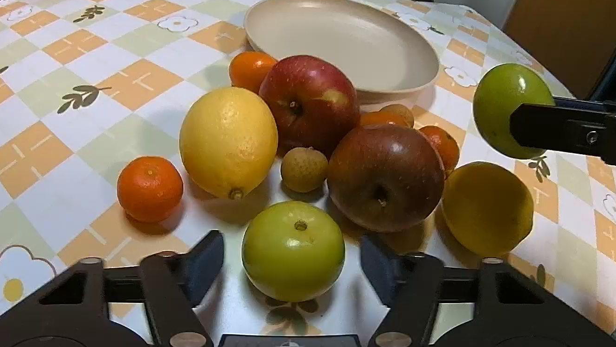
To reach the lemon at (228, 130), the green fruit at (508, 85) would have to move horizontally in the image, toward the left.
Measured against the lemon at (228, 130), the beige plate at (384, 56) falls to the right in the image.
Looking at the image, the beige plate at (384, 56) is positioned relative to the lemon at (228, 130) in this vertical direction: up.
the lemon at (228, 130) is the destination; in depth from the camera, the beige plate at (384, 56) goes closer
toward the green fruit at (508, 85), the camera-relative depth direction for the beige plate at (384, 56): closer
